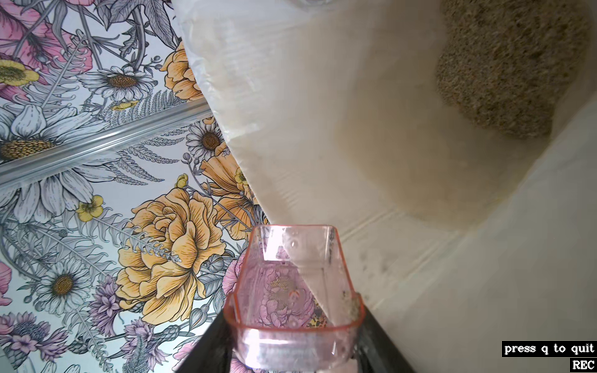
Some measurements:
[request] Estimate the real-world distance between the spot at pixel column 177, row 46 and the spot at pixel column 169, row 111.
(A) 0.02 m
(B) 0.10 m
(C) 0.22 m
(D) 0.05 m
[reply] (C) 0.22 m
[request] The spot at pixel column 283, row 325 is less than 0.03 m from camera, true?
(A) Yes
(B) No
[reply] (B) No
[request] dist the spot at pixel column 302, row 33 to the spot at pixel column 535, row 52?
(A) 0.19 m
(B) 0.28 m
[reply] (A) 0.19 m
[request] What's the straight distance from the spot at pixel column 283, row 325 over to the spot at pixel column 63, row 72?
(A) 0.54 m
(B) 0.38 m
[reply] (A) 0.54 m
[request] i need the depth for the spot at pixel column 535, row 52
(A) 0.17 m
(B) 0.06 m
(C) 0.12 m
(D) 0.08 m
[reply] (A) 0.17 m
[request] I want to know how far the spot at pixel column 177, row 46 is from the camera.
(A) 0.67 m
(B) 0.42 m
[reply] (B) 0.42 m
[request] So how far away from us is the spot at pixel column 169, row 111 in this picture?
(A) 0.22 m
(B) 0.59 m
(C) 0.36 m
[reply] (B) 0.59 m
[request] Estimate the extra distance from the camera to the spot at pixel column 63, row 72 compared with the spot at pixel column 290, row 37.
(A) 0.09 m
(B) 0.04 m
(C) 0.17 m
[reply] (C) 0.17 m
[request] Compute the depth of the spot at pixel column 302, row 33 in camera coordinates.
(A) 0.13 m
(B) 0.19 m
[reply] (B) 0.19 m
